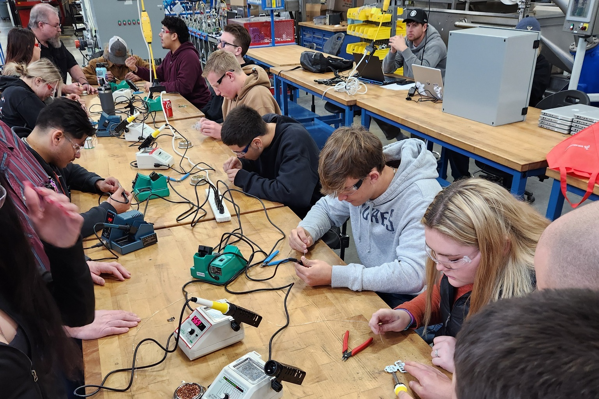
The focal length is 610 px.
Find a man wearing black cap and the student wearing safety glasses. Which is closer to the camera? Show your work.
Man wearing black cap: pixel (413, 52), depth ≈ 460.3 cm
Student wearing safety glasses: pixel (372, 213), depth ≈ 237.4 cm
Compare the depths: 237.4 < 460.3
Closer: student wearing safety glasses
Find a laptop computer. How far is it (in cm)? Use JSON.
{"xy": [373, 70], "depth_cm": 404.1}
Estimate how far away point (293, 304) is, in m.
2.068
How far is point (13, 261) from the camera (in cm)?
164.1
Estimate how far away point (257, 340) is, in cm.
195.0
